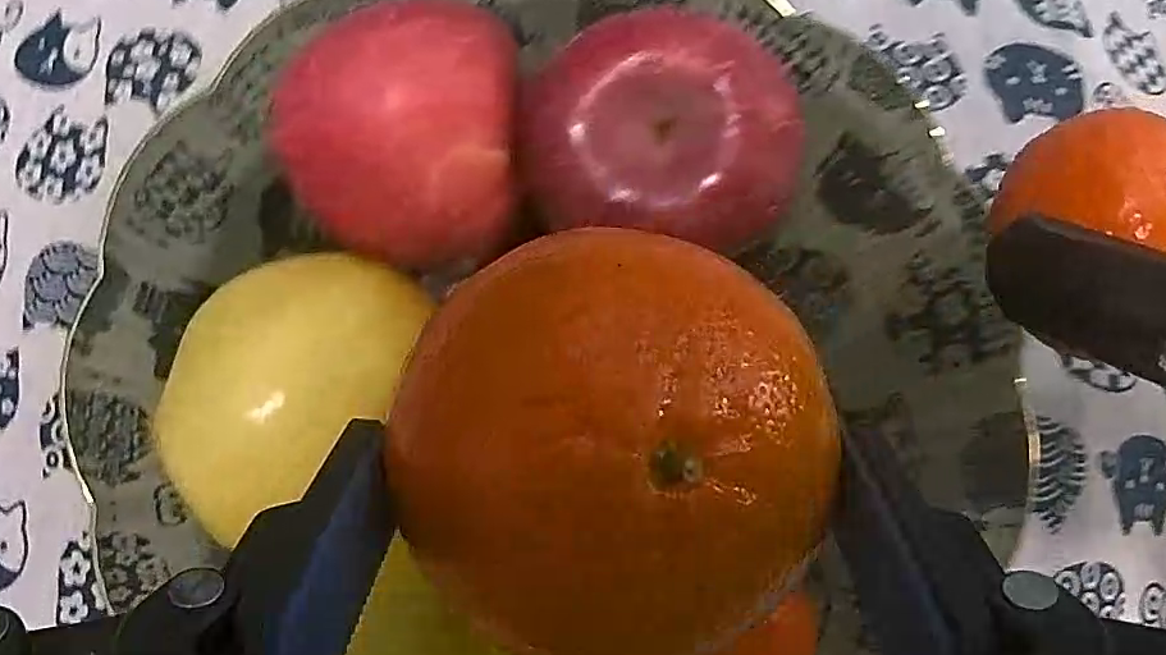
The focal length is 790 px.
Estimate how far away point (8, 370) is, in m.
0.204
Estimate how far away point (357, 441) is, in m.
0.104
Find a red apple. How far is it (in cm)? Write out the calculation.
Pixel: (666, 123)
Edge pixels: (521, 106), (801, 144)
Apparent size = sqrt((801 - 521)**2 + (144 - 106)**2) = 283 px
Physical size ~ 7.0 cm
Distance from the camera = focal length * physical size / apparent size = 790 * 7.0 / 283 = 19.5 cm
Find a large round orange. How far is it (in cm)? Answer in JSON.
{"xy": [609, 429], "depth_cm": 8.9}
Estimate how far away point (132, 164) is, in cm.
18.7
